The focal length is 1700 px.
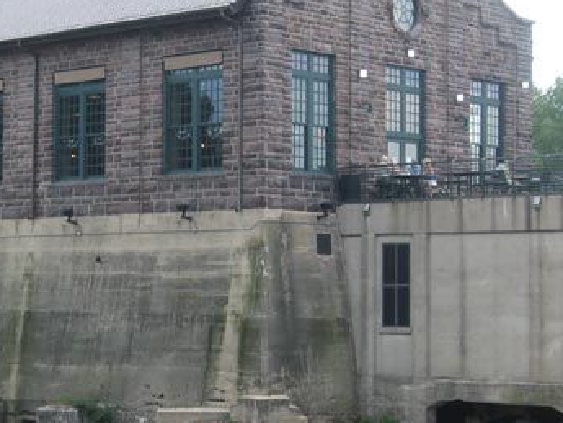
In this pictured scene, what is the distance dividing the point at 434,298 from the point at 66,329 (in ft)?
27.9

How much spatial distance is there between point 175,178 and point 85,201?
296cm

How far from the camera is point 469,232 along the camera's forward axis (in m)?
33.9

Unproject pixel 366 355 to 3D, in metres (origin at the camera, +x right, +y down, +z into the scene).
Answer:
(1.76, 2.99, 35.42)

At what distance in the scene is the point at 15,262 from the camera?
39355 millimetres

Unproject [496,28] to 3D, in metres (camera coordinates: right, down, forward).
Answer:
(5.14, -4.36, 40.73)

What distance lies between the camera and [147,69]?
1446 inches

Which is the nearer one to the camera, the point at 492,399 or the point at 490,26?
the point at 492,399

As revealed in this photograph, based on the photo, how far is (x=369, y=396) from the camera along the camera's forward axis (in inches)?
1390

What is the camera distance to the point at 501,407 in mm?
34552

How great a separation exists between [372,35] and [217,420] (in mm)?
9647

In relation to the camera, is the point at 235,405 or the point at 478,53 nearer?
the point at 235,405

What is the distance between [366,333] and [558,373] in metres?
4.67

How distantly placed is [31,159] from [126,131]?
337 centimetres

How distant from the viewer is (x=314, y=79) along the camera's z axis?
36.1 metres

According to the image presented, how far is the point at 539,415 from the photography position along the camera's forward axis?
33.8 meters

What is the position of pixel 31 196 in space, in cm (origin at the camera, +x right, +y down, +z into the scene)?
(-583, -34, 3936)

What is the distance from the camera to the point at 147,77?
36.7m

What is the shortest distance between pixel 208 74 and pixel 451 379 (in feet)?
26.6

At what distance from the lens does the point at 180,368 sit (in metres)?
34.9
